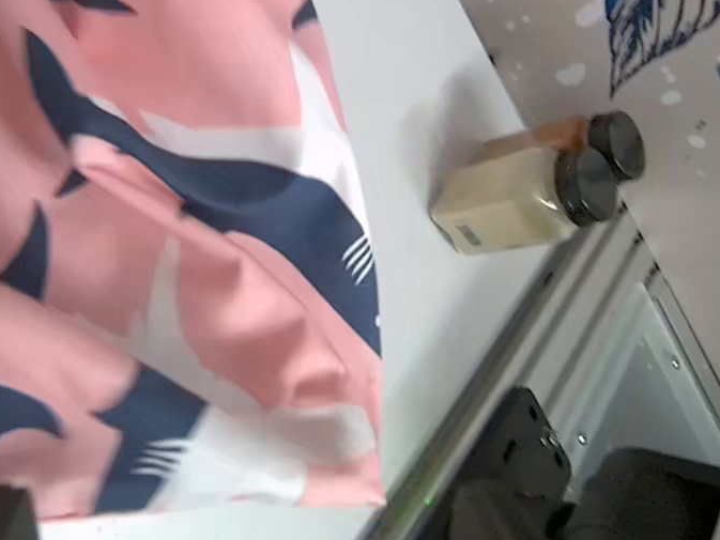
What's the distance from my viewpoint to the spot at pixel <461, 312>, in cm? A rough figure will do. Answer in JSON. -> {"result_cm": 51}
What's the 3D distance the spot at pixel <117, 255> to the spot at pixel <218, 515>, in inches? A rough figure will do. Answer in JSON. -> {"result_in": 6}
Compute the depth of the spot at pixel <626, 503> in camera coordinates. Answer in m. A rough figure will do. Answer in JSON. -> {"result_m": 0.39}
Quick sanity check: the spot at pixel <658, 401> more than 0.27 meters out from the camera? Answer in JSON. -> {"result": true}
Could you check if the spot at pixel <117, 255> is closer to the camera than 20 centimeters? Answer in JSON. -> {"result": false}
